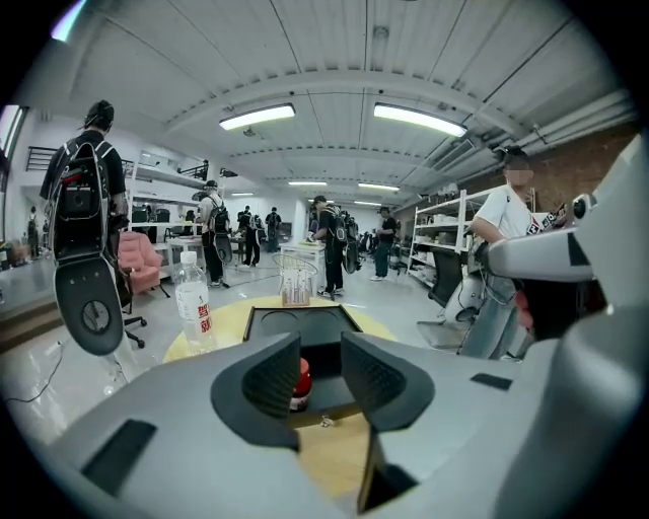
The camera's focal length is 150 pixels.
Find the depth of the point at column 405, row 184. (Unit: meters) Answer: 4.368 meters.
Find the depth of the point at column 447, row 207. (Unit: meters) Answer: 2.628 meters.
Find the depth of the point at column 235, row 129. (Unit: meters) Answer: 2.130 meters.
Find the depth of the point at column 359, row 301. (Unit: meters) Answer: 2.337 meters.
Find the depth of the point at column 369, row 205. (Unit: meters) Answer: 4.604 meters.
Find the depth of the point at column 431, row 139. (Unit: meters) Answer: 1.947 meters.
